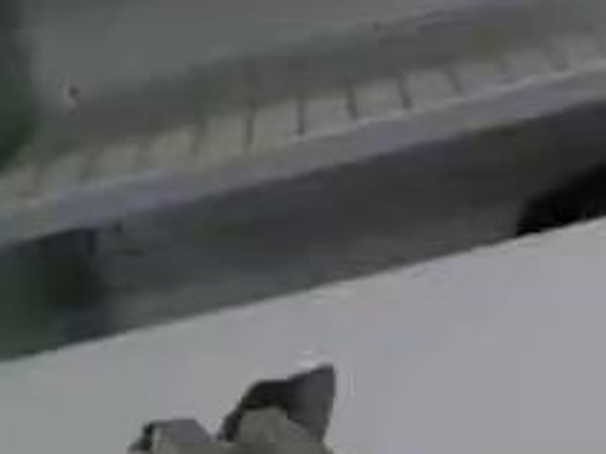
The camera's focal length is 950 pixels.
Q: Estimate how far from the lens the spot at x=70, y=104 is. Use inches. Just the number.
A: 52.3
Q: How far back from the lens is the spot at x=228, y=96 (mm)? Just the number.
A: 1181
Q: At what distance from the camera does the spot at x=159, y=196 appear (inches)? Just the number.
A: 39.3
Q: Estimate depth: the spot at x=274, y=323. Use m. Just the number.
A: 0.507
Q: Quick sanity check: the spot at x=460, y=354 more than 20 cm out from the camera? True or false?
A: True.
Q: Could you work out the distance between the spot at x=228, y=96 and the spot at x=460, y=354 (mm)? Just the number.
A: 798
